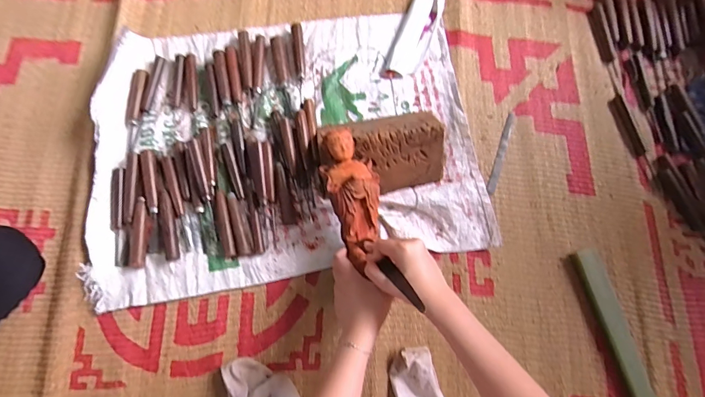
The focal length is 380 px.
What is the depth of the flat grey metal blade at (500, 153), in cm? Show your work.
Edges: (513, 112), (488, 194)
Physical span ≈ 15.5 cm
Span in pixels = √((513 - 488)² + (194 - 112)²) = 86 px
Depth = focal length × physical span / span in pixels = 380 × 15.5 / 86 = 68.5 cm
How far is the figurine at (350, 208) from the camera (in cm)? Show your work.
Edges: (322, 137), (364, 270)
Physical span ≈ 21.1 cm
Span in pixels = √((364 - 322)² + (270 - 137)²) = 139 px
Depth = focal length × physical span / span in pixels = 380 × 21.1 / 139 = 57.7 cm
